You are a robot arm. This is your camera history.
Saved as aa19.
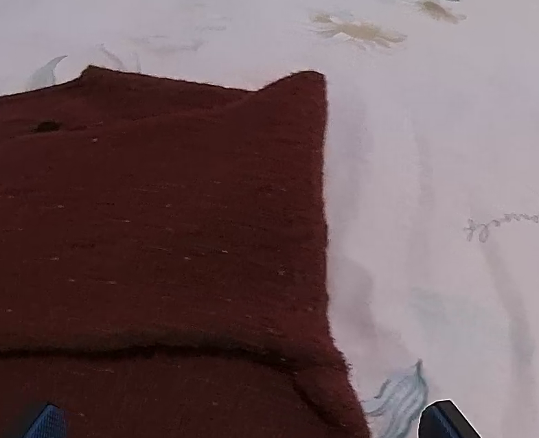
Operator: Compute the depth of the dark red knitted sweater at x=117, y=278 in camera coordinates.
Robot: Around 19.5 cm
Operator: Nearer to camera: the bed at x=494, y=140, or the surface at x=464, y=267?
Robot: The surface at x=464, y=267
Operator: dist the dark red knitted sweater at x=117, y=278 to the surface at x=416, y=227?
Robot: Around 16.6 cm
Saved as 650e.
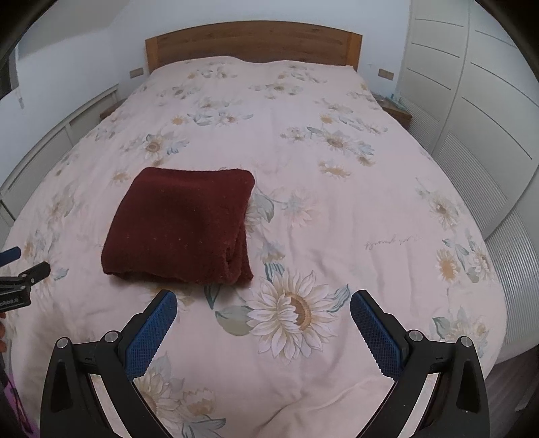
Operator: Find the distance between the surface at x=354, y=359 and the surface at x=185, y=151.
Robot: Around 61.7 cm
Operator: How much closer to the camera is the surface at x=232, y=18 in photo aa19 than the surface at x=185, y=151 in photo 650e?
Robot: 16.3 cm
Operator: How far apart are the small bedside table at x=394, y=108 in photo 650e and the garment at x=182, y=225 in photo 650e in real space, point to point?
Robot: Around 193.7 cm
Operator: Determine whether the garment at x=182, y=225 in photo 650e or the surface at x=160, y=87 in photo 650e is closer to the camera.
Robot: The garment at x=182, y=225 in photo 650e
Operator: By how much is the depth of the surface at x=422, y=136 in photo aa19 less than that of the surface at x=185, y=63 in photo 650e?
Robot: 85.7 cm
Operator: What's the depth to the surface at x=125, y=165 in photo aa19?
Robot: Around 23.5 cm
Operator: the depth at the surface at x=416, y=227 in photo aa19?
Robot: Around 23.7 cm
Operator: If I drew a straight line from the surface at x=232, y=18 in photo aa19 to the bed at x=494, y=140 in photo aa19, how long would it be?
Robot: Around 25.1 cm
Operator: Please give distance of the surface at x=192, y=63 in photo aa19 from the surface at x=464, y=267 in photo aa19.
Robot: Around 24.9 cm
